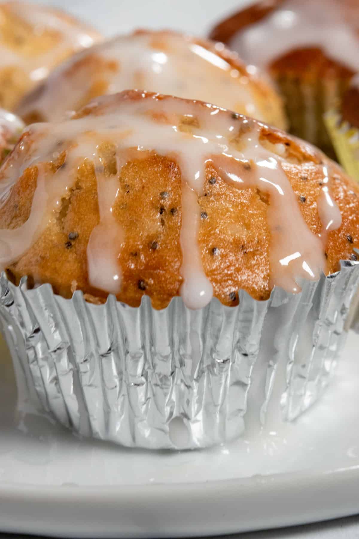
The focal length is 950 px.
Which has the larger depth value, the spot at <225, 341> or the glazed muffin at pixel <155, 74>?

the glazed muffin at pixel <155, 74>

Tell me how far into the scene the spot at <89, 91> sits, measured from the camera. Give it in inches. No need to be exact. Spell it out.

nine inches

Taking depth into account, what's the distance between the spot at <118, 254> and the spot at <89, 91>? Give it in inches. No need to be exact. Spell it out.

three inches

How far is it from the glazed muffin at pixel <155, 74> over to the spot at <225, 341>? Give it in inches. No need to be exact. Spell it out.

three inches

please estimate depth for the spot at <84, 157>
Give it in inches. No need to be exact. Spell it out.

seven inches

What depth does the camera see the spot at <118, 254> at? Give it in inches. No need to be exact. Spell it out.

seven inches

